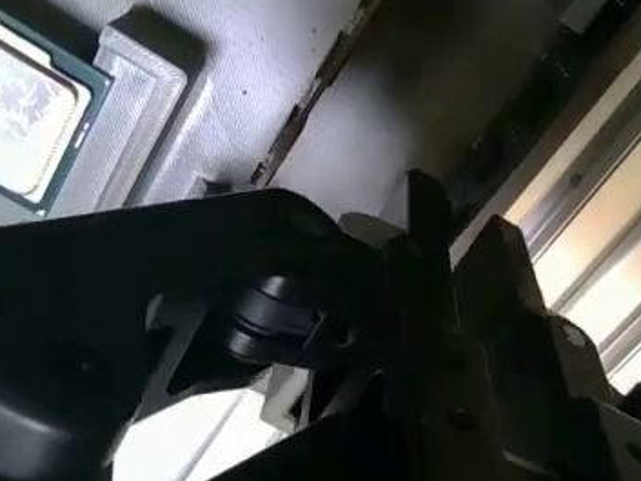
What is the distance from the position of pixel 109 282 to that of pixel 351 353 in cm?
3.7

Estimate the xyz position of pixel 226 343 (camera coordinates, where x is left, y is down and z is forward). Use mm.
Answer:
(13, 15, 103)

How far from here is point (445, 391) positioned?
0.083 m

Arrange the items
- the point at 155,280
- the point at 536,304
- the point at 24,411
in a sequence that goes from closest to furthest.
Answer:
the point at 24,411 < the point at 155,280 < the point at 536,304

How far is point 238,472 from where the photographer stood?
0.248 ft

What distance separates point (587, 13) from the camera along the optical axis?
126 millimetres

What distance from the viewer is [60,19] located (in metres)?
0.151

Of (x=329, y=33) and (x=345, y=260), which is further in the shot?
(x=329, y=33)

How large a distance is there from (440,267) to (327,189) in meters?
0.058

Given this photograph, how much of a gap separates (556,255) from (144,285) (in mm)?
112

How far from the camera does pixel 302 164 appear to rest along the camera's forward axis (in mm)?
158

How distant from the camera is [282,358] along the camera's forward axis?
0.106 metres

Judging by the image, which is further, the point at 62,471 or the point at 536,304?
the point at 536,304

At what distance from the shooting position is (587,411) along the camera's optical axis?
0.294 feet

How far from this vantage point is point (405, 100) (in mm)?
149

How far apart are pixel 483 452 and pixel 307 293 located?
39 mm

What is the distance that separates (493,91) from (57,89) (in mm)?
86

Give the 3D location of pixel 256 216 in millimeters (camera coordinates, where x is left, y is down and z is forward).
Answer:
(9, -3, 108)

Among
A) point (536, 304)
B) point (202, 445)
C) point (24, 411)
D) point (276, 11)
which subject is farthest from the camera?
point (202, 445)

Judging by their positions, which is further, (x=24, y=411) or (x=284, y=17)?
(x=284, y=17)

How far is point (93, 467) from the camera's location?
7.4 cm

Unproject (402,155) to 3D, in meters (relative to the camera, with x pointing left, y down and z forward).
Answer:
(-0.018, -0.018, 0.154)

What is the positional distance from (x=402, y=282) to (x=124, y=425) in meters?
0.043
